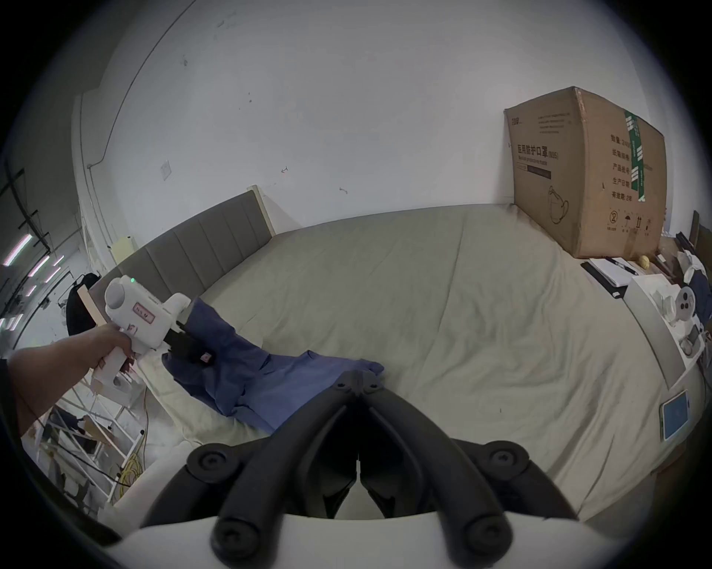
Q: what depth is the surface at (526, 183) at
(in cm) A rough figure will do. Leave out the unit.
A: 66
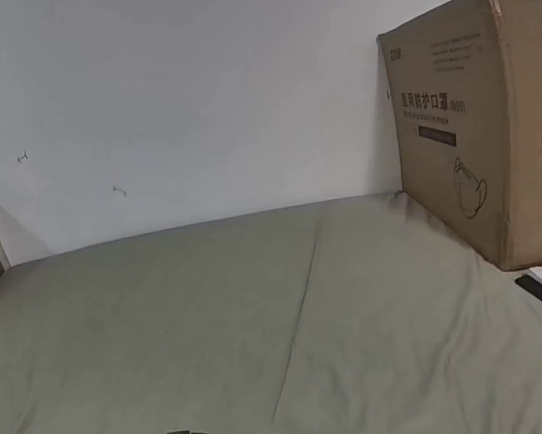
Q: what depth is the surface at (103, 284) at
(in cm) A rough figure will do. Leave out the unit.
A: 81
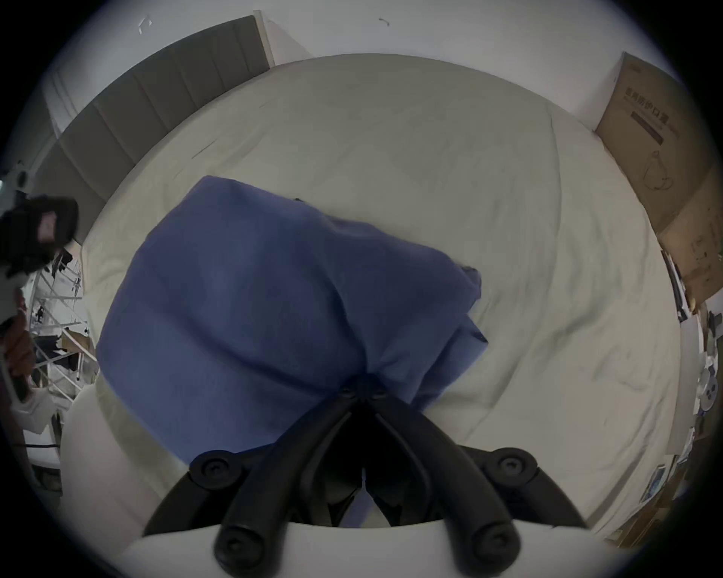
Q: what depth is the surface at (389, 414) at
(in cm) A rough figure will do. Leave out the unit.
A: 7
